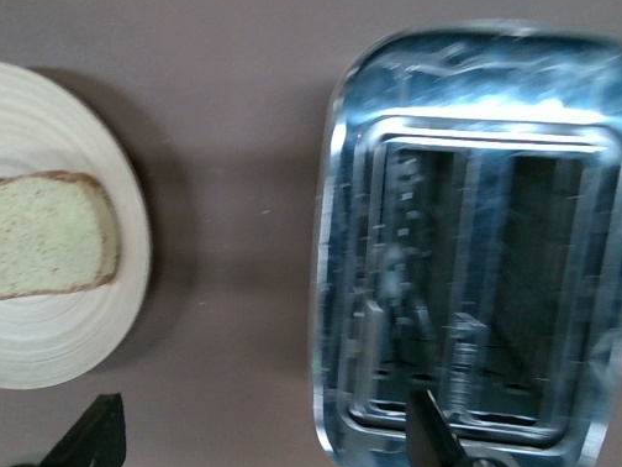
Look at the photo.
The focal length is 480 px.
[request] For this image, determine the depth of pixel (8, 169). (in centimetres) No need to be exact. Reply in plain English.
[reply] Pixel (8, 169) sits 43 cm from the camera.
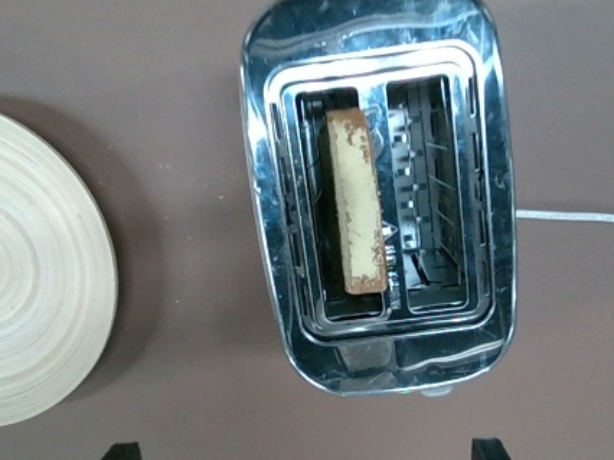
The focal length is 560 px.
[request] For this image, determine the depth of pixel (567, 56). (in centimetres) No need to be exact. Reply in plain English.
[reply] Pixel (567, 56) sits 47 cm from the camera.
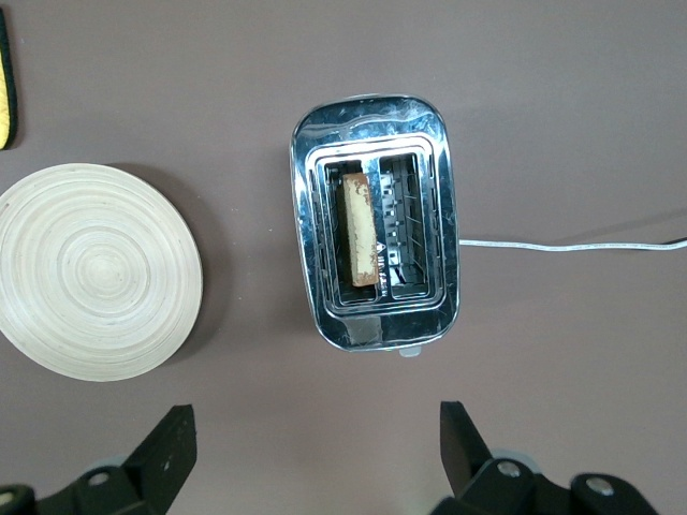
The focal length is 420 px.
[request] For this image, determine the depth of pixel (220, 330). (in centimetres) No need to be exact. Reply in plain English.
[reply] Pixel (220, 330) sits 61 cm from the camera.
